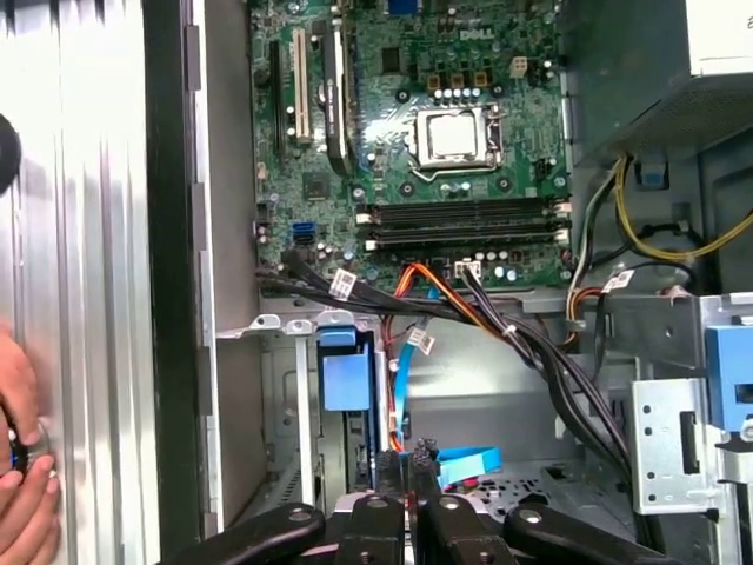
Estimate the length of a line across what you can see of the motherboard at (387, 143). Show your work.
Actual size: about 24.4 cm
Opposite edges: (254, 146), (562, 141)
Size in pixels = sqrt((562 - 254)^2 + (146 - 141)^2) = 308 px
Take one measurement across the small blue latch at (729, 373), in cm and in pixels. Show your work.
Actual size: about 4.6 cm
Opposite edges: (729, 326), (729, 431)
Size in pixels = 431 - 326 = 105 px
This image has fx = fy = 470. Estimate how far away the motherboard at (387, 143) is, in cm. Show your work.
Distance from the camera = focal length * actual size / size in pixels = 470 * 24.4 / 308 = 37.2 cm
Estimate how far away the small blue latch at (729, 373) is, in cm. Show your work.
Distance from the camera = focal length * actual size / size in pixels = 470 * 4.6 / 105 = 20.6 cm
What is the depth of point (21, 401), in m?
0.367
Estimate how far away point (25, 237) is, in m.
0.395
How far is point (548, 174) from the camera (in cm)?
36.2
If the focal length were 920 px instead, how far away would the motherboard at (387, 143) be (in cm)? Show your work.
Distance from the camera = focal length * actual size / size in pixels = 920 * 24.4 / 308 = 72.9 cm
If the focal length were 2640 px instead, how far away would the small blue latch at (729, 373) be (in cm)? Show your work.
Distance from the camera = focal length * actual size / size in pixels = 2640 * 4.6 / 105 = 115.7 cm
